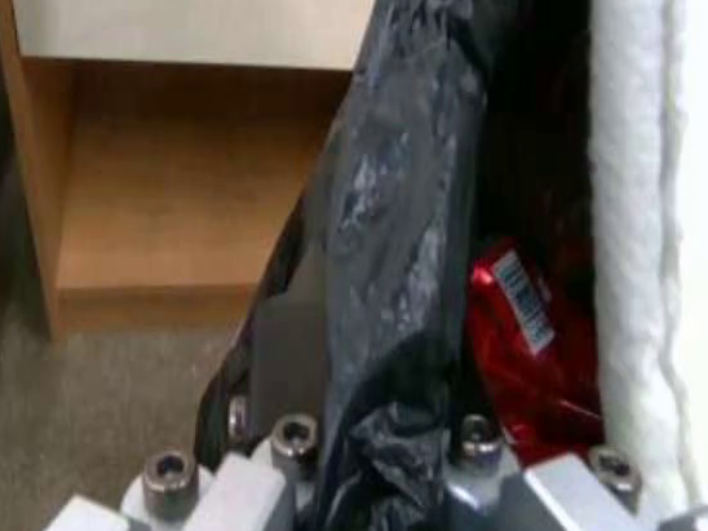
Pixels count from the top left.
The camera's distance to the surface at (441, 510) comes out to 3.8 in.
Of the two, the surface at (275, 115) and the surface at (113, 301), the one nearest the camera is the surface at (113, 301).
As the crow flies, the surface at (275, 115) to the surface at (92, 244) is 9.5 in.
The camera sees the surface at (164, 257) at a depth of 24.2 in.
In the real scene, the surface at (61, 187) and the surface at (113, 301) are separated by 3.8 in, point to point.
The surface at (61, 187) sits 22.9 in from the camera.
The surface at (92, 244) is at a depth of 23.5 in.
